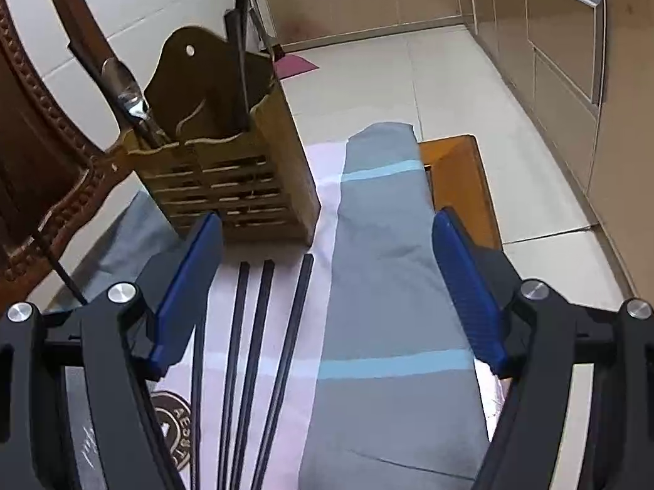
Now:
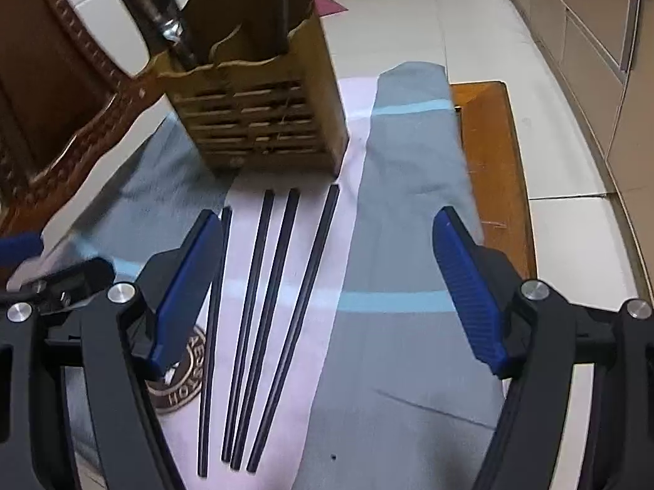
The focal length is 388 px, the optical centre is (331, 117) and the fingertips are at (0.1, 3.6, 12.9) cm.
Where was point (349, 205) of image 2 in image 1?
[324, 273]
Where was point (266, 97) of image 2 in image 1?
[234, 173]
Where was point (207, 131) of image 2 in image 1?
[178, 206]
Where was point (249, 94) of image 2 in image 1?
[217, 170]
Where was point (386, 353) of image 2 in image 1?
[369, 416]
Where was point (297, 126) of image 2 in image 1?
[266, 200]
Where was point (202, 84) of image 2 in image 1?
[170, 161]
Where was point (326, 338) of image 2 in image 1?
[309, 406]
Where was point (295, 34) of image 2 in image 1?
[257, 111]
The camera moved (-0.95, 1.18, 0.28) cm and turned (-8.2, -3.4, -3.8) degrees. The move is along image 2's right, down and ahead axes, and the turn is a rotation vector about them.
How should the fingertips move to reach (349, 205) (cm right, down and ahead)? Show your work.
Match in image 1: (324, 273)
Lens distortion: too large to triangulate
Depth by eye ≈ 30.8 cm
Right of the camera = (x − centre x) × depth / focal length = (349 − 331) × 30.8 / 388 = 1.4 cm
Down from the camera = (y − centre y) × depth / focal length = (205 − 117) × 30.8 / 388 = 7.0 cm
From the fingertips = (right, down, depth) − fingertips = (1.4, 7.0, 30.8) − (0.1, 3.6, 12.9) = (1.3, 3.4, 17.9) cm
Between the fingers? no
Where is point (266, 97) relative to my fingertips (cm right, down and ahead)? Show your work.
Match in image 1: (234, 173)
Lens distortion: too large to triangulate
Depth by eye ≈ 30.1 cm
Right of the camera = (x − centre x) × depth / focal length = (266 − 331) × 30.1 / 388 = -5.0 cm
Down from the camera = (y − centre y) × depth / focal length = (97 − 117) × 30.1 / 388 = -1.6 cm
From the fingertips = (right, down, depth) − fingertips = (-5.0, -1.6, 30.1) − (0.1, 3.6, 12.9) = (-5.1, -5.2, 17.2) cm
Between the fingers? no
